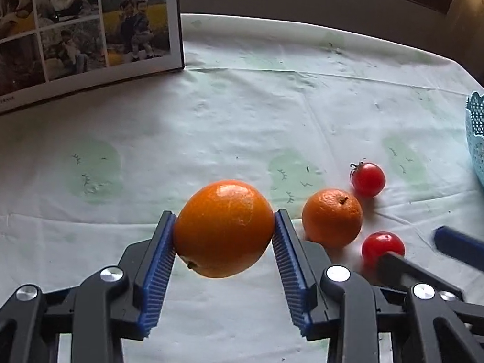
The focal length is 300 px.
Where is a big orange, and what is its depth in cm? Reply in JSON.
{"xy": [224, 228], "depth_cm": 10.2}
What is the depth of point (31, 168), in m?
0.20
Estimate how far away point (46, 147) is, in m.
0.22
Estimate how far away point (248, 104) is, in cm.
28.2
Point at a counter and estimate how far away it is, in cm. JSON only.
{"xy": [180, 124], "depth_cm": 25.2}
